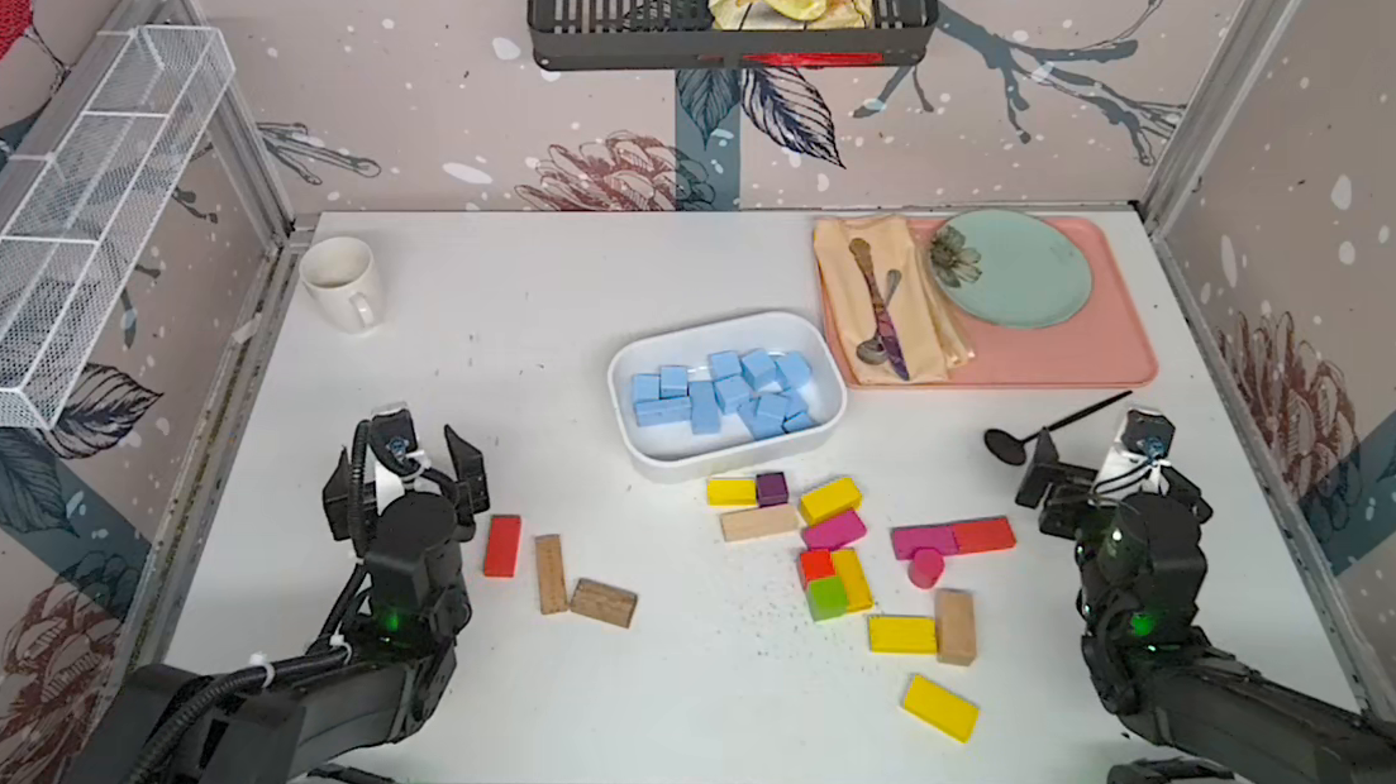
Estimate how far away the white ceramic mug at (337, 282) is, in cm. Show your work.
Edge pixels: (337, 235), (337, 330)
True span ~ 11.0 cm
Span in the image = 330 - 235 = 95 px
Focal length ~ 920 px
Depth = focal length * true span / span in the image = 920 * 11.0 / 95 = 106.5 cm
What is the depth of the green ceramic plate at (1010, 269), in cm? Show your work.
Edge pixels: (929, 269), (1091, 269)
True span ~ 20.2 cm
Span in the image = 1091 - 929 = 162 px
Depth = focal length * true span / span in the image = 920 * 20.2 / 162 = 114.7 cm
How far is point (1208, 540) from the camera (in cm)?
71.5
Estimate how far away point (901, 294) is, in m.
1.128
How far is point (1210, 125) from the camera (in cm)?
111.8
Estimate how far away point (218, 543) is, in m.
0.949
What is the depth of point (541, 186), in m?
1.239
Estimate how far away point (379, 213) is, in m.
1.249
